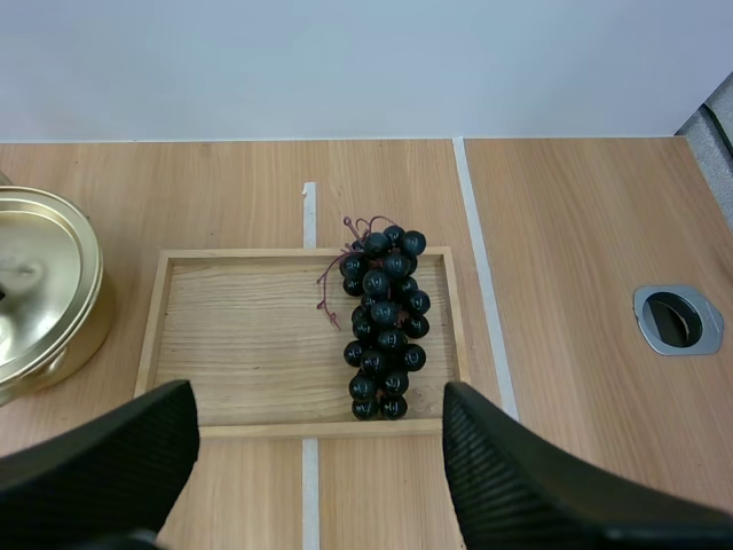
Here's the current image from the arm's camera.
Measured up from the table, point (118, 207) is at 0 mm.
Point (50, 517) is 296 mm above the table.
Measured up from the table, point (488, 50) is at 109 mm.
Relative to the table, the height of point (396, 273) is 68 mm.
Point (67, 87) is 72 mm above the table.
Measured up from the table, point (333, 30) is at 129 mm.
